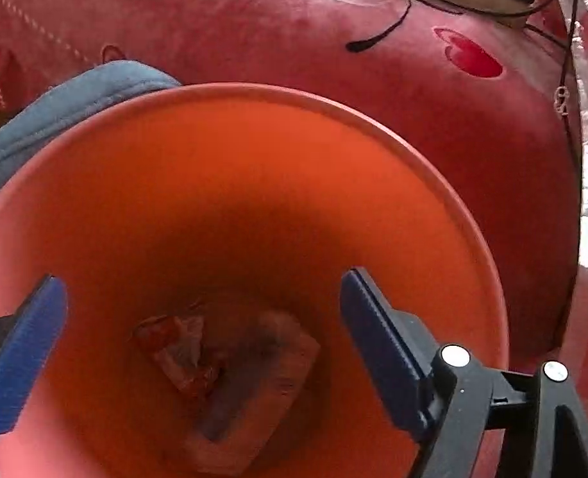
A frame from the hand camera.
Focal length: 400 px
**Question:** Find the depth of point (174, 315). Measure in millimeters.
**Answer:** 254 mm.

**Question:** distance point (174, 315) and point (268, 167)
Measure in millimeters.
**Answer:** 124 mm.

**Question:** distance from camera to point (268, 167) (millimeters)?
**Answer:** 198 mm.

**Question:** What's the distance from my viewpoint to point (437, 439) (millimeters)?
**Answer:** 62 mm.

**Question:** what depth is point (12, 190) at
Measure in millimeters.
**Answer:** 120 mm.

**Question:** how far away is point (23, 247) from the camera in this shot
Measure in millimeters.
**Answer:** 129 mm.

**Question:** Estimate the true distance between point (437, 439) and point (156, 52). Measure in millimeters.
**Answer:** 312 mm.

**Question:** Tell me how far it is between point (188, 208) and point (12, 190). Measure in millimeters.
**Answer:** 100 mm.

